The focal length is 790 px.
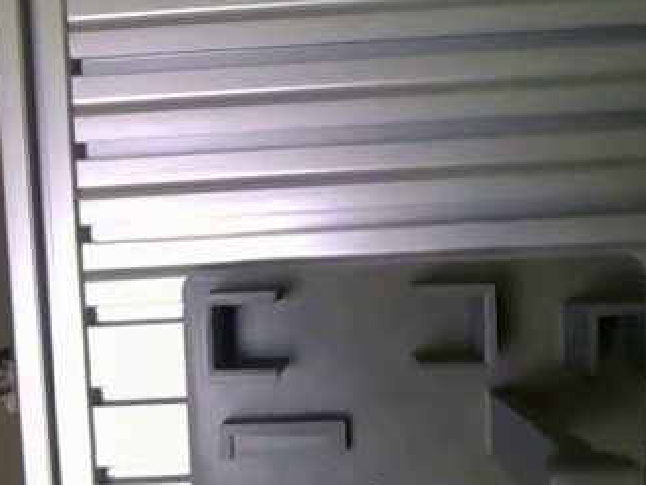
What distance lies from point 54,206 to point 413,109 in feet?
0.58

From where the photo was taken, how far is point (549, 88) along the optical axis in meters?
0.37

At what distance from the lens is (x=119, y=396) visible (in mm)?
376

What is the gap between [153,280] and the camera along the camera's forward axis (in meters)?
0.37

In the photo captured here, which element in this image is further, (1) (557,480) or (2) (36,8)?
(2) (36,8)

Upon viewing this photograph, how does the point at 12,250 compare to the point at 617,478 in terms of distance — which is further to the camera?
the point at 12,250

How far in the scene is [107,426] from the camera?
37.3 centimetres

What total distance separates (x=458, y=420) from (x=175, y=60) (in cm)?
21.7

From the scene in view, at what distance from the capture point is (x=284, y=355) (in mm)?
365

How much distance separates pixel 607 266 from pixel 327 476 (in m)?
0.16

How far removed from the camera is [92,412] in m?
0.38

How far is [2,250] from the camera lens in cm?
116.4

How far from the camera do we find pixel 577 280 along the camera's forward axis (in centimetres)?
36.6

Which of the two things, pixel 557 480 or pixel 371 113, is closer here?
pixel 557 480

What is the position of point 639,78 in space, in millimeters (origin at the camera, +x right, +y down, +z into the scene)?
(147, -76, 373)

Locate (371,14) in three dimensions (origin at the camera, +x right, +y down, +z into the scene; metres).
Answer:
(0.022, -0.106, 0.376)

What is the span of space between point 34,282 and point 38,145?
67mm

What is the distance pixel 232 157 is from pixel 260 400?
0.380 feet

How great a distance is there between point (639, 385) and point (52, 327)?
283 millimetres

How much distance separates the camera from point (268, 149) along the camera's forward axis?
14.79 inches

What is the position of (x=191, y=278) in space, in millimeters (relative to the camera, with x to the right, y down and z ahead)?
(-63, 17, 370)
